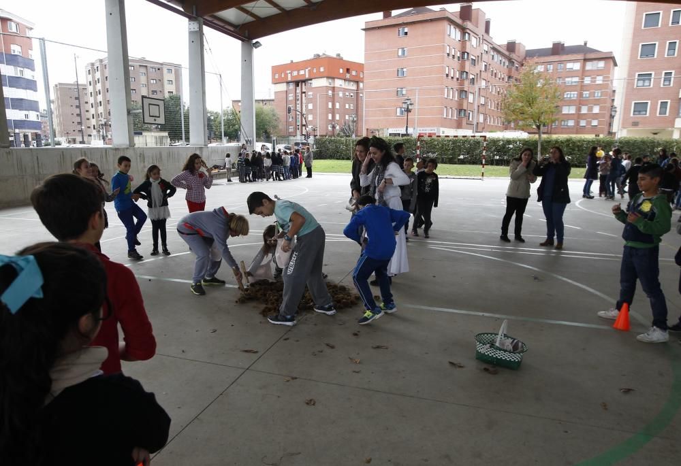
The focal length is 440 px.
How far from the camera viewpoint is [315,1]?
2070 cm

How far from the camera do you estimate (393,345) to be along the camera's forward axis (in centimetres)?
433

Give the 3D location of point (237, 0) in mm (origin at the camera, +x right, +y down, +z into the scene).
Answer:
(-4558, -10290, 19234)

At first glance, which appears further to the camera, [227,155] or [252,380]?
[227,155]

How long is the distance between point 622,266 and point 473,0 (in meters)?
16.4

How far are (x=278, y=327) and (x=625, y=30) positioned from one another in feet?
196

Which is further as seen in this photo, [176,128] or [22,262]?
[176,128]

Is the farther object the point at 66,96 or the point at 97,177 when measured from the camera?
the point at 66,96

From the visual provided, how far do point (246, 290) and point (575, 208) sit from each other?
12.6 meters

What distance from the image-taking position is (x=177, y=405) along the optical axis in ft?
10.8

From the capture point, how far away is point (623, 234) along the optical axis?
15.0 feet

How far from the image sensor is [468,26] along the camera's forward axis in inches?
2469

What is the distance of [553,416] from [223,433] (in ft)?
7.78

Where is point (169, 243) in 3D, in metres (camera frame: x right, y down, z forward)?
(-3.47, 0.21, 8.87)

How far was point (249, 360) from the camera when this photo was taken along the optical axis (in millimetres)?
4004

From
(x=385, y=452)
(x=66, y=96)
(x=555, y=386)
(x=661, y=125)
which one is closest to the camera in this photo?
(x=385, y=452)

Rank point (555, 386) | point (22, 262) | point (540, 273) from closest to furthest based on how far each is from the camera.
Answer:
1. point (22, 262)
2. point (555, 386)
3. point (540, 273)

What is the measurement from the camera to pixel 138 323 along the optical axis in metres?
1.95

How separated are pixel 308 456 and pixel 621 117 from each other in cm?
5782

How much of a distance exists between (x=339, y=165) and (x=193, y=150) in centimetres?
1694

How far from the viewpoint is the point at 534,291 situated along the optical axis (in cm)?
605

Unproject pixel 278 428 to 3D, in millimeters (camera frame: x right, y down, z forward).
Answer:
(-426, 1351, 3010)

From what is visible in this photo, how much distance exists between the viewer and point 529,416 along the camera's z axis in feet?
10.4
